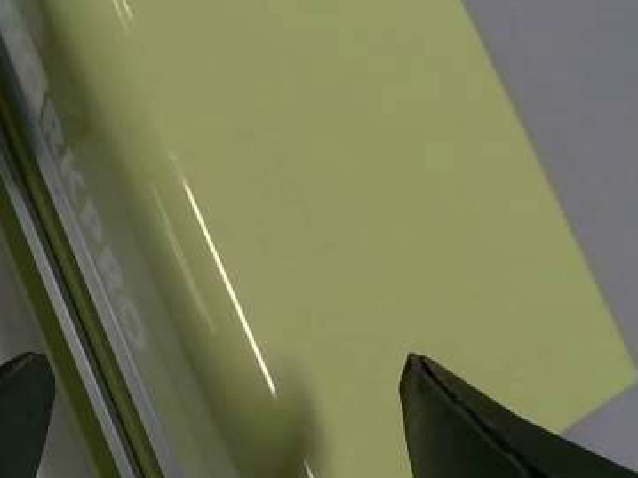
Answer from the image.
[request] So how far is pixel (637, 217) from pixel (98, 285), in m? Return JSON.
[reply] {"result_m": 0.333}
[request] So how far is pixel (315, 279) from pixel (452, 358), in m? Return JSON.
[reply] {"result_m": 0.047}
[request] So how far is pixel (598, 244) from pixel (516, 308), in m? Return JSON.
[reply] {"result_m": 0.262}
